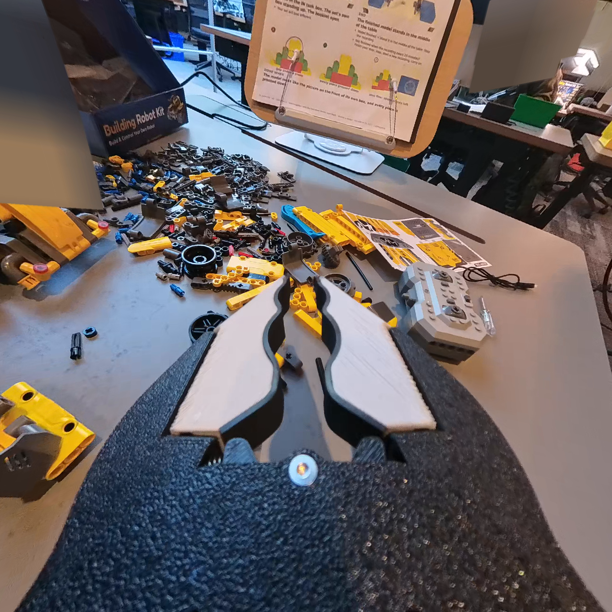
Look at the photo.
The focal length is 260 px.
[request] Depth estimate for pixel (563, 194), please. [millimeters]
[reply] 1431
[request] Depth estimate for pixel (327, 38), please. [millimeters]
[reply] 416
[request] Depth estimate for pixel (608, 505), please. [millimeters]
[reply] 173
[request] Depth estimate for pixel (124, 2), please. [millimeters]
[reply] 2360
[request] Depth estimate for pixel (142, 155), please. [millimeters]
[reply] 385
